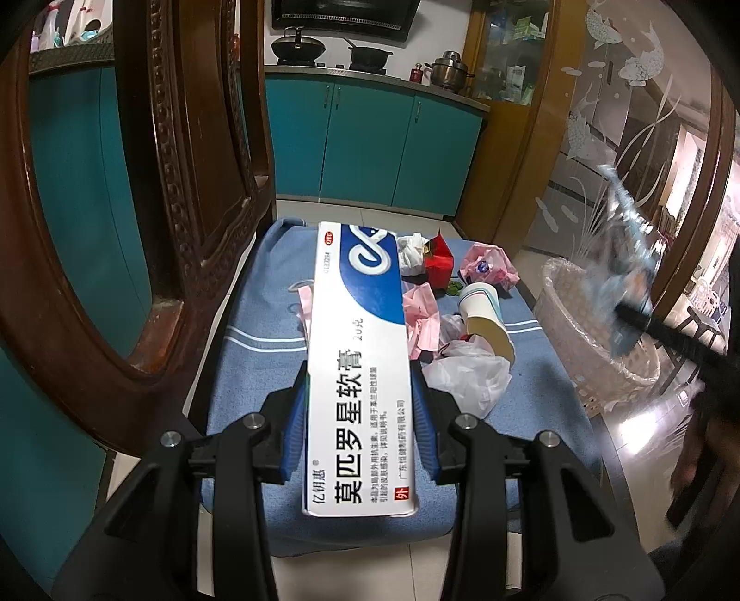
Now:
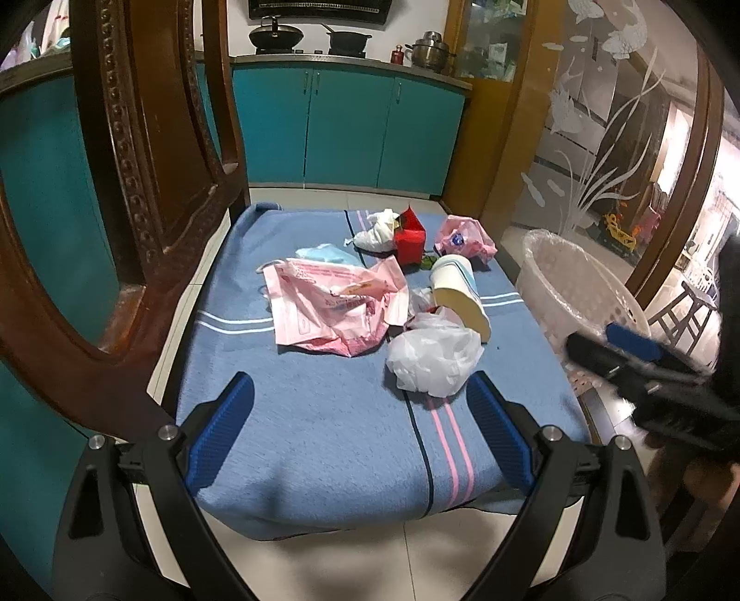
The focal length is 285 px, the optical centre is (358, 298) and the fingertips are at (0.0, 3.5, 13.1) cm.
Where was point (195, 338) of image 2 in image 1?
[225, 355]
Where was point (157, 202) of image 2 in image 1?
[195, 211]
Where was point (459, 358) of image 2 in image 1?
[491, 385]
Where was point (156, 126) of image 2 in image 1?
[198, 131]
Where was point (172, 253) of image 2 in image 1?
[209, 267]
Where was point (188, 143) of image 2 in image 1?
[226, 151]
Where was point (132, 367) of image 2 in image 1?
[169, 386]
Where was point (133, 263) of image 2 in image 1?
[169, 275]
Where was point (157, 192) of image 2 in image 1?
[196, 201]
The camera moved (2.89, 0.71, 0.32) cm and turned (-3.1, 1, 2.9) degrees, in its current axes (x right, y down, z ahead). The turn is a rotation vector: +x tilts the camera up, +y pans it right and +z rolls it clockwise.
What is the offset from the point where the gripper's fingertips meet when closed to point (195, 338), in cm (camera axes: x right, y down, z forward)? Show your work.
Same point in image 1: (225, 355)
Lens distortion: too large to triangulate
Depth by eye ≈ 23.1 cm
Right of the camera ≈ -15.1 cm
Down from the camera ≈ 3.7 cm
Offset = (right, down, depth) − fingertips = (-15.1, 3.7, 23.1) − (0.0, 3.5, 13.1) = (-15.1, 0.2, 10.0) cm
Between the fingers? no
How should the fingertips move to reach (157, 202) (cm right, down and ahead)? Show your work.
Same point in image 1: (195, 211)
Lens distortion: too large to triangulate
Depth by eye ≈ 16.8 cm
Right of the camera ≈ -15.4 cm
Down from the camera ≈ -7.3 cm
Offset = (right, down, depth) − fingertips = (-15.4, -7.3, 16.8) − (0.0, 3.5, 13.1) = (-15.4, -10.8, 3.7) cm
Between the fingers? no
